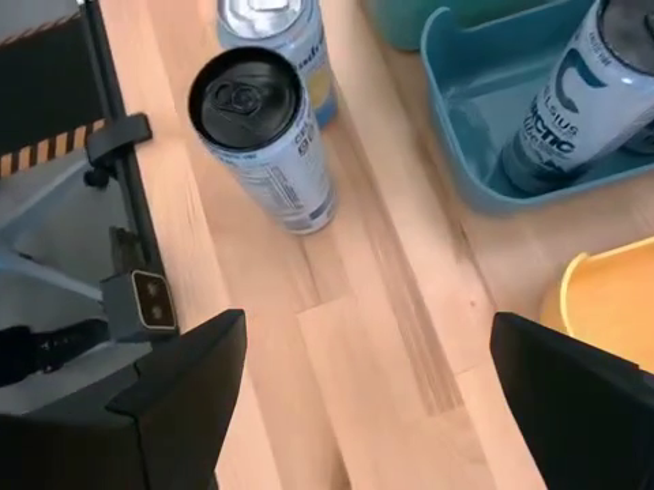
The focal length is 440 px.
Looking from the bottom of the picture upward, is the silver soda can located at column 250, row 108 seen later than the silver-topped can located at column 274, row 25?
no
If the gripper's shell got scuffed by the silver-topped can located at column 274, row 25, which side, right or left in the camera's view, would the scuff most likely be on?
left
